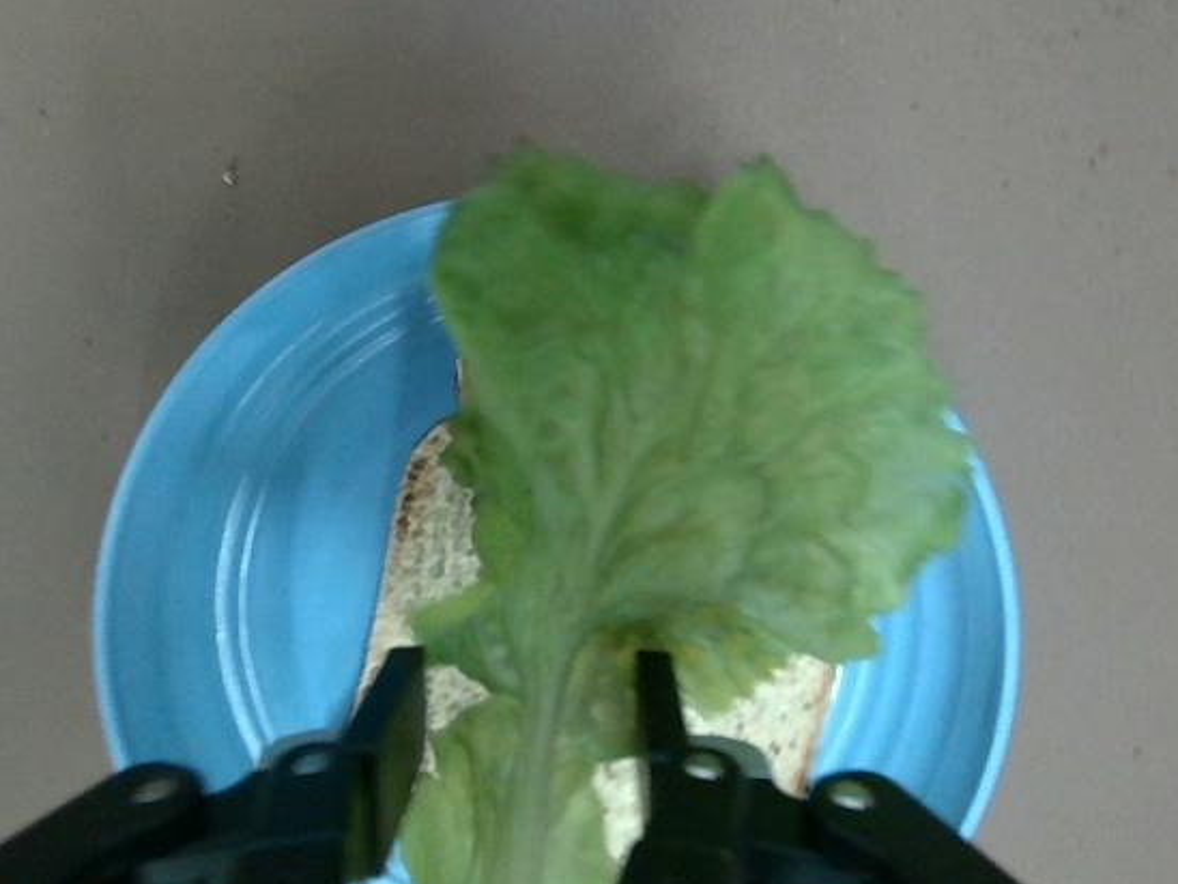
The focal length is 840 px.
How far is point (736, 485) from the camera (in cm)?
14.6
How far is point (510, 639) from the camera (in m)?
0.145
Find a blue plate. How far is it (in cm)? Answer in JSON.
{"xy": [254, 500], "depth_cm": 18.8}
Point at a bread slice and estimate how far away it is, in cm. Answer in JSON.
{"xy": [433, 564], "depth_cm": 17.8}
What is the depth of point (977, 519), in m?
0.173
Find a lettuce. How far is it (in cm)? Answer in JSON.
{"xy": [704, 448], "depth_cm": 14.7}
